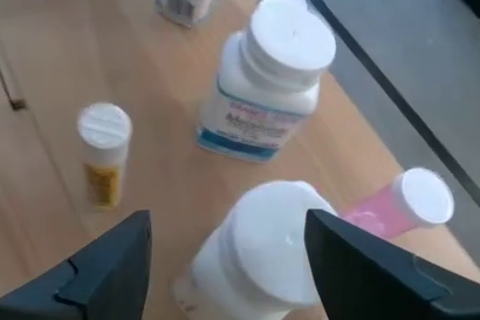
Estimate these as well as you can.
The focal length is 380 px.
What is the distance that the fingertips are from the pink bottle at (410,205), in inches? roughly 3.8in
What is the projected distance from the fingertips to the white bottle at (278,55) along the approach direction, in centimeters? roughly 5.9cm
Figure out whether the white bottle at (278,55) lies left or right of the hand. right
